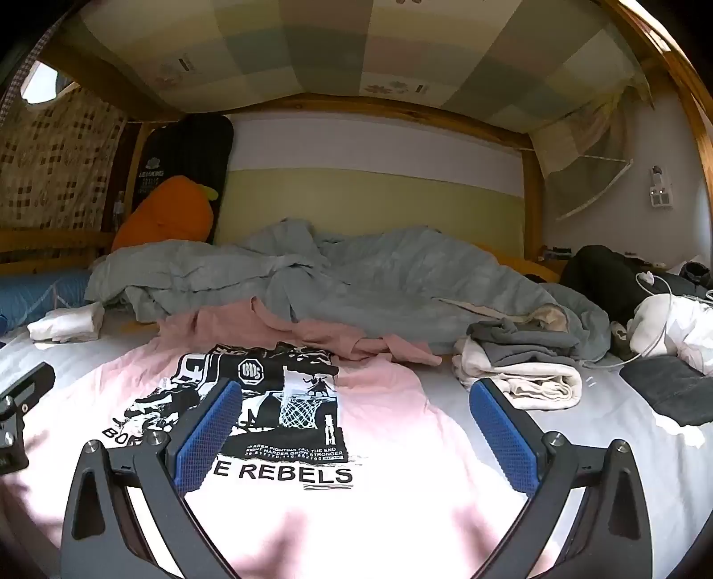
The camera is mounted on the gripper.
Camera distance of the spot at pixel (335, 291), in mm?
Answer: Roughly 599 millimetres from the viewpoint.
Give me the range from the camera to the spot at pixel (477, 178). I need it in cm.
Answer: The depth is 110.9 centimetres.
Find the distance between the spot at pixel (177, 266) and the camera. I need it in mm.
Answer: I'd say 658 millimetres.
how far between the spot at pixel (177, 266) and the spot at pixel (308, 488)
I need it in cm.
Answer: 72.1 centimetres or so.
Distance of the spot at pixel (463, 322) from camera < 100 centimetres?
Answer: Yep.
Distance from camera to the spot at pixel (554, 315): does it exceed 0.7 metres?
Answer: Nope.
